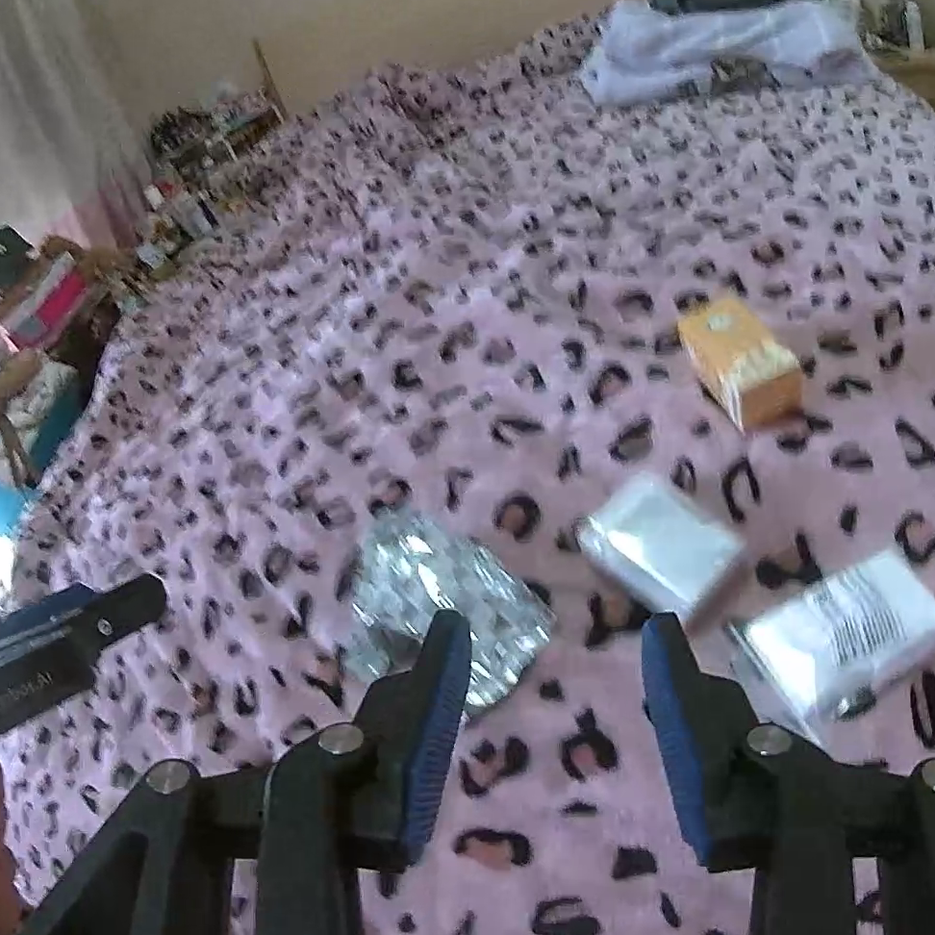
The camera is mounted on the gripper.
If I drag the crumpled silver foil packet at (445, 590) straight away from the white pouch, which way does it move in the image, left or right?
Left.

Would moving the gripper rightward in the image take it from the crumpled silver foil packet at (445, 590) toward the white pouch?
Yes.

